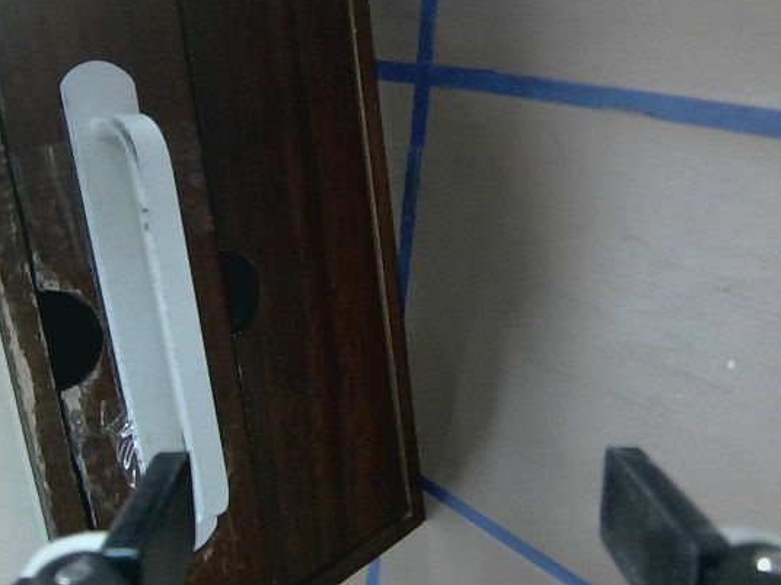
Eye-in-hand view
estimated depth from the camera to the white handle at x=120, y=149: 25 cm
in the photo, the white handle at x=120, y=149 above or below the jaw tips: above
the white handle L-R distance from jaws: 10 cm left
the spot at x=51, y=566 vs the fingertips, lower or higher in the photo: lower
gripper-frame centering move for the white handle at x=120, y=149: 10 cm left; 7 cm up
